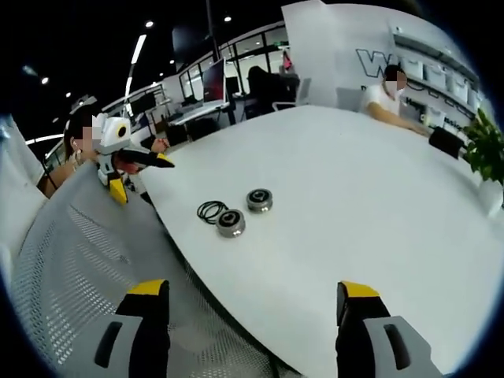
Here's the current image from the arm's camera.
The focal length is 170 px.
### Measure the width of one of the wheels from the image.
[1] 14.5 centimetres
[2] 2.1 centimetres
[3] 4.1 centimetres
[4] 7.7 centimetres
3

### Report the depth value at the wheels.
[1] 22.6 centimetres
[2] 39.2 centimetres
1

